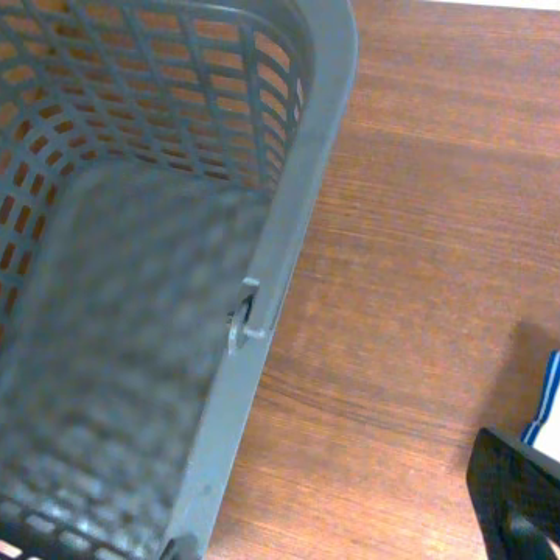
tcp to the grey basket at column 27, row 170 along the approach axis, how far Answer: Roughly 38.2 centimeters.
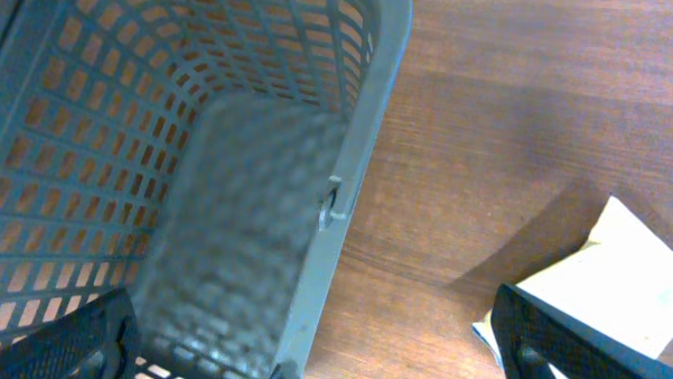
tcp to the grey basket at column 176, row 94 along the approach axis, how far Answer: Roughly 38.1 centimeters.
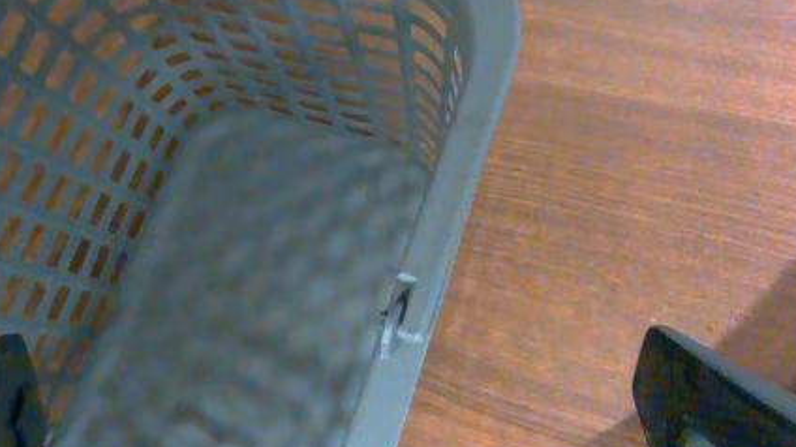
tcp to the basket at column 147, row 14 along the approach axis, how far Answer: Roughly 34.6 centimeters.
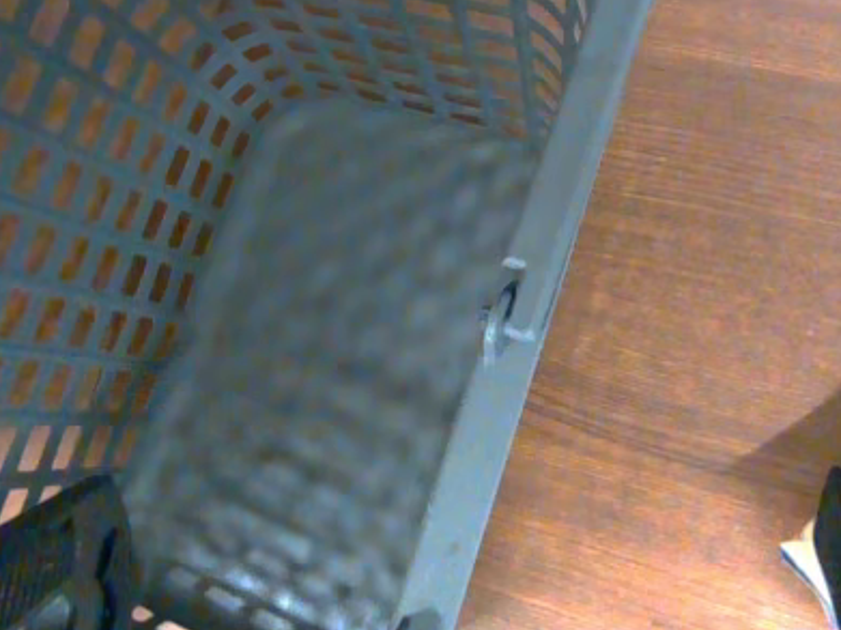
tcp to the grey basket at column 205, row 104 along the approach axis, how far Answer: Roughly 38.6 centimeters.
